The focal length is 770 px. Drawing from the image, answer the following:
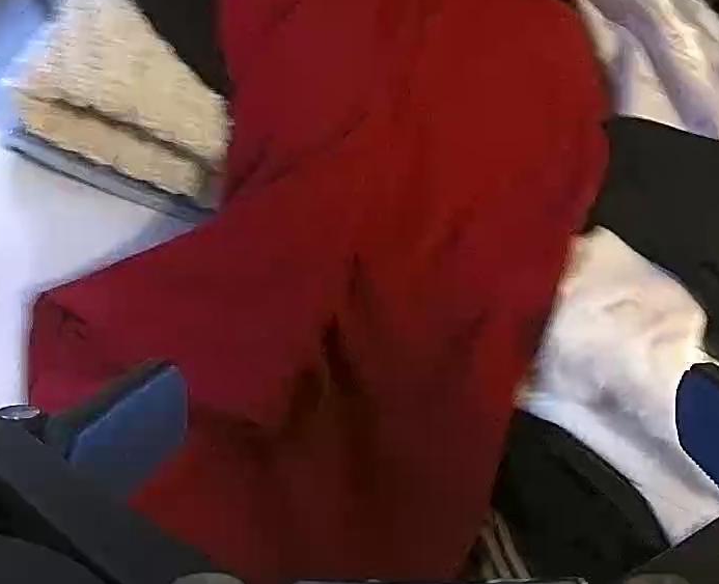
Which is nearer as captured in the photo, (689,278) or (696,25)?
(689,278)

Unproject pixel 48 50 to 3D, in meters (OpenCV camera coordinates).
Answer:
(-0.186, -0.136, 0.420)

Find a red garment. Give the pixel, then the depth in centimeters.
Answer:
[408, 141], 42.7 centimeters

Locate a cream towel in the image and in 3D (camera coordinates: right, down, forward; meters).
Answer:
(135,40), at (-0.132, -0.142, 0.425)

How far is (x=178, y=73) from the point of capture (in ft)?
1.40

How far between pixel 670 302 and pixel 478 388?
0.408 feet

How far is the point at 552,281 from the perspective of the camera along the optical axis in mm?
414

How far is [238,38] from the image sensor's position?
0.43 metres

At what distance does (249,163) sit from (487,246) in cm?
13.7

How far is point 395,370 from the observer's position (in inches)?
16.12

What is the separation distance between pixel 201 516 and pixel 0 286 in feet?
0.60

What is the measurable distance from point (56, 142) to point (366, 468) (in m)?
0.26

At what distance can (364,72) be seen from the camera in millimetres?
425

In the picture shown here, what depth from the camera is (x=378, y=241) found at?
1.366 feet

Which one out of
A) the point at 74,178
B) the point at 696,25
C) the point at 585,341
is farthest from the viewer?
the point at 696,25

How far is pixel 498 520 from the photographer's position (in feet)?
1.34

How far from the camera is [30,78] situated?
0.42m

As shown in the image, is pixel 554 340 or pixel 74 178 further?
pixel 74 178

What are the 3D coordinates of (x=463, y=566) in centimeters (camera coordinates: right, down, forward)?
(5.2, 14.7, 39.6)
